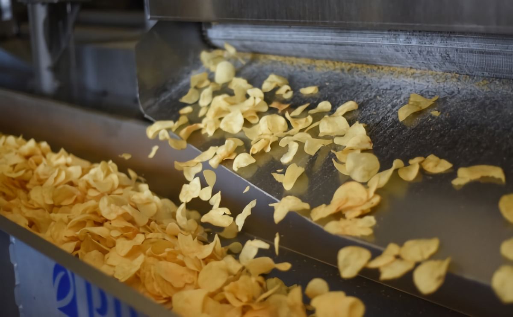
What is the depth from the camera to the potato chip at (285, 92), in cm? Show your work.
Opposite edges: (275, 92), (293, 92)
Physical size across the view ≈ 5.0 cm
Size in pixels = 293 - 275 = 18 px
Focal length ≈ 450 px
Depth = focal length · physical size / size in pixels = 450 · 5.0 / 18 = 125.0 cm
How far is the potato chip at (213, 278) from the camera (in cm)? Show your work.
Opposite edges: (213, 261), (213, 291)
Physical size across the view ≈ 6.0 cm
Size in pixels = 291 - 261 = 30 px
Depth = focal length · physical size / size in pixels = 450 · 6.0 / 30 = 90.0 cm
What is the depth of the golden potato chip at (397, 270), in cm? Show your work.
Opposite edges: (379, 279), (412, 261)
Physical size across the view ≈ 6.1 cm
Size in pixels = √((412 - 379)² + (279 - 261)²) = 38 px
Depth = focal length · physical size / size in pixels = 450 · 6.1 / 38 = 72.2 cm
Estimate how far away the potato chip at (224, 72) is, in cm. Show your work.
Opposite edges: (223, 60), (223, 83)
Physical size across the view ≈ 7.2 cm
Size in pixels = 83 - 60 = 23 px
Depth = focal length · physical size / size in pixels = 450 · 7.2 / 23 = 140.9 cm
